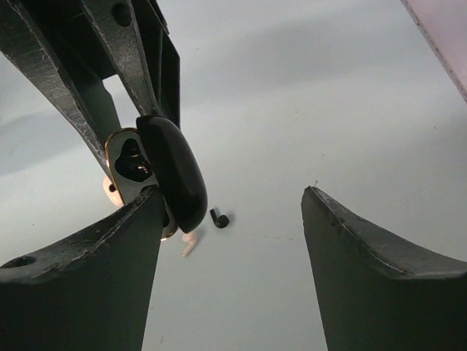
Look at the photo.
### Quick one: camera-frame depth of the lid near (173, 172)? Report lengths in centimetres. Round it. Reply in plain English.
In this image, the depth of the lid near (173, 172) is roughly 14 centimetres.

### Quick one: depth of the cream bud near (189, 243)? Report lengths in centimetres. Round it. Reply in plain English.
In this image, the depth of the cream bud near (189, 243) is roughly 45 centimetres.

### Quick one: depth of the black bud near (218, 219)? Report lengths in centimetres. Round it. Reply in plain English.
In this image, the depth of the black bud near (218, 219) is roughly 45 centimetres.

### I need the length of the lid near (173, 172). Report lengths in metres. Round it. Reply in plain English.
The longest side of the lid near (173, 172) is approximately 0.05 metres.

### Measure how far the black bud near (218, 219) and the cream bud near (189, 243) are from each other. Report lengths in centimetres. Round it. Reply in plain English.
Measured in 3D, the distance from the black bud near (218, 219) to the cream bud near (189, 243) is 5 centimetres.

